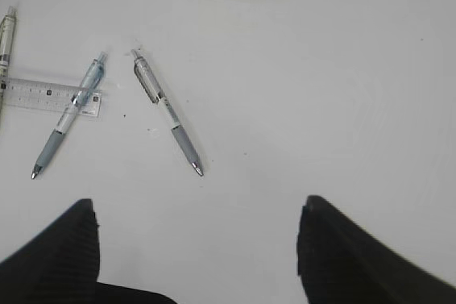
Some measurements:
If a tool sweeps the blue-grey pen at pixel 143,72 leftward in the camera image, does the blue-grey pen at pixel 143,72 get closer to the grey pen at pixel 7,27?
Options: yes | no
yes
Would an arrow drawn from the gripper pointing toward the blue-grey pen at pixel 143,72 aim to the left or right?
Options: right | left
left
